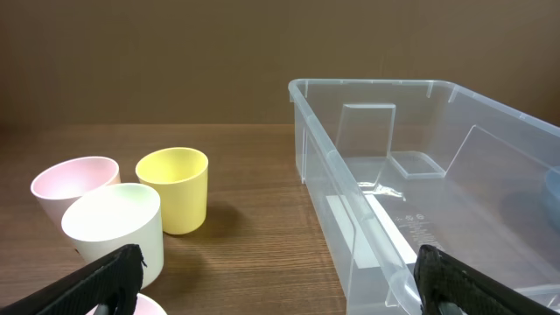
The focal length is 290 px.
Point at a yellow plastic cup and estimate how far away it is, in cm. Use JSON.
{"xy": [171, 170], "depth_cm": 34.9}
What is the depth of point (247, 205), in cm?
38.4
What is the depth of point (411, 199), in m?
0.404
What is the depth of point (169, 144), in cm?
52.5
